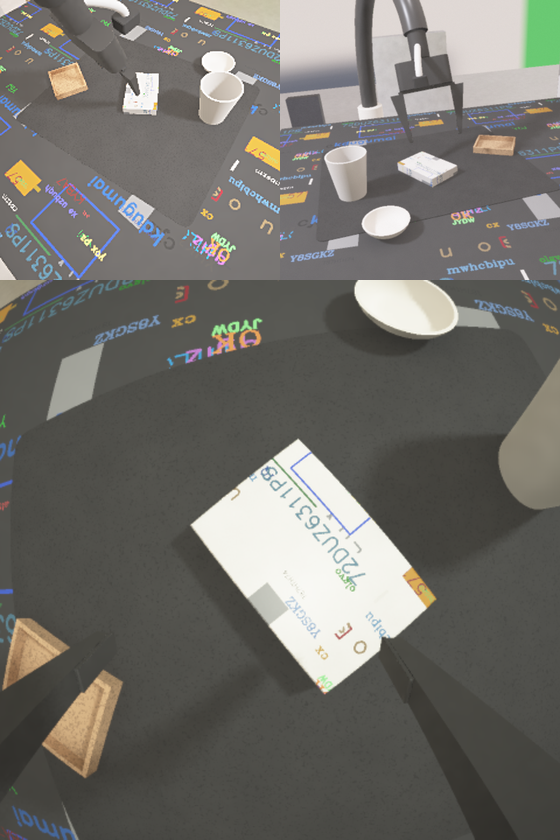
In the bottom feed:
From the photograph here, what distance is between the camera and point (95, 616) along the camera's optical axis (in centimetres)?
19.8

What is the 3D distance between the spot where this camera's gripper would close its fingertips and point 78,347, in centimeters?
31.7

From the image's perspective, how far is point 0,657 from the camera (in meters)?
0.203

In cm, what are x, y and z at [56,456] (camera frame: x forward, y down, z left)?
(21.6, -8.3, 17.8)

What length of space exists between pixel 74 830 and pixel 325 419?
0.384 m

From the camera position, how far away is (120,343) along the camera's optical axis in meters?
0.227

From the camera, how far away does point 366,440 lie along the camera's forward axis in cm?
19.7

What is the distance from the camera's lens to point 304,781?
175 millimetres

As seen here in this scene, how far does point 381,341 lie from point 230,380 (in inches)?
4.63

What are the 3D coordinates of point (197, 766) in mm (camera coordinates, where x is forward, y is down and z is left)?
(181, 133, 51)

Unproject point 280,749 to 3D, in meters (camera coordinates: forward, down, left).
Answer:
(0.179, 0.115, -0.001)

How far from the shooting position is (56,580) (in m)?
0.203

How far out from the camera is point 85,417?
218 millimetres

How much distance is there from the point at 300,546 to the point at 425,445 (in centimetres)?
11.0

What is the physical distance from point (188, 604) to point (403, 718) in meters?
0.147

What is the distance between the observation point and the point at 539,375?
193 millimetres

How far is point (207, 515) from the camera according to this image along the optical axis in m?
0.178

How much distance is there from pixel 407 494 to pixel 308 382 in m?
0.101

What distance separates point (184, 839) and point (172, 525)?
0.226 m
